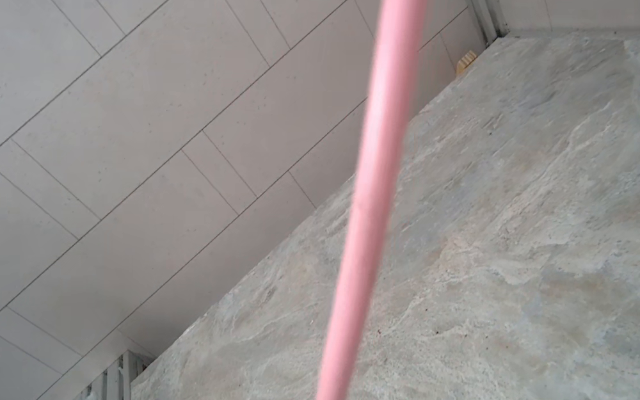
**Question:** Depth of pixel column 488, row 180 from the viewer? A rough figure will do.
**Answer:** I'd estimate 46 centimetres.

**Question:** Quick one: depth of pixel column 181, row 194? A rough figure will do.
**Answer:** Close to 61 centimetres.

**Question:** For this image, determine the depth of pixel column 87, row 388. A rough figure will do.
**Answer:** I'd say 62 centimetres.

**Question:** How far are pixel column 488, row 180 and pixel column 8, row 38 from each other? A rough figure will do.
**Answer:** ~54 centimetres

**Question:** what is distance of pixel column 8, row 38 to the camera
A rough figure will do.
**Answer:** 49 centimetres, roughly.

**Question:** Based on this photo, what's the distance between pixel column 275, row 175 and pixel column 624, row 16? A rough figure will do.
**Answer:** It comes to 48 centimetres.

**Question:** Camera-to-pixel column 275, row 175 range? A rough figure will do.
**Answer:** 65 centimetres or so.

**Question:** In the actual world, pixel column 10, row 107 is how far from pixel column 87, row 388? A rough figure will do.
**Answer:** The distance is about 38 centimetres.

